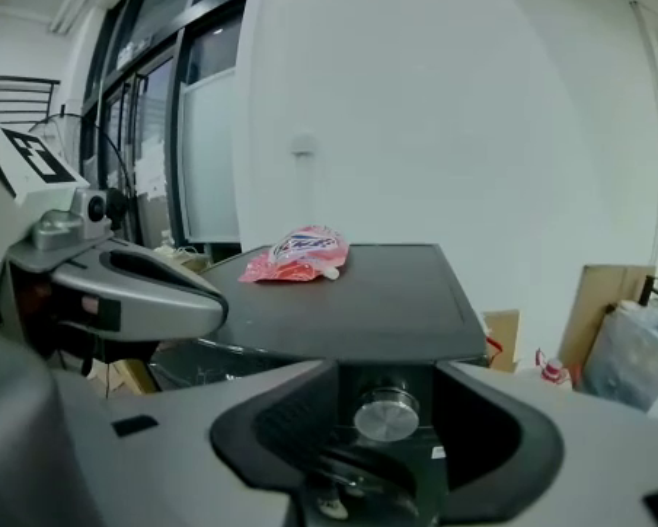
The dial located at [385, 414] has a depth from the camera of 18.0 cm.
In camera coordinates, the point at [219, 371] has a depth of 25.6 cm.
The distance between the camera and the point at [232, 258] comes out to 64.0 cm.
Of the point at [332, 325] and the point at [299, 214], the one with the larger depth is the point at [299, 214].
